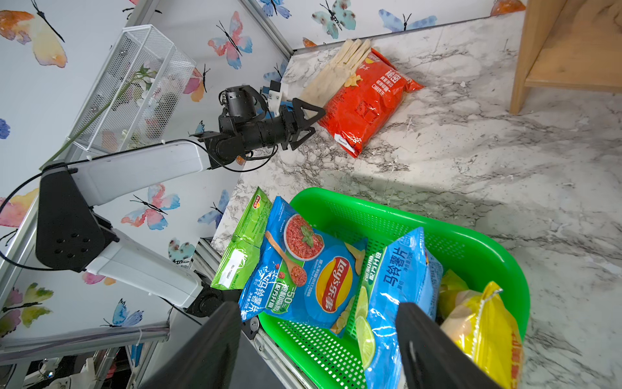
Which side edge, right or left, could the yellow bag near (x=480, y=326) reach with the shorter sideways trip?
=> right
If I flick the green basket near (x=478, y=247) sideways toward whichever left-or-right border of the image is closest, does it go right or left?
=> right
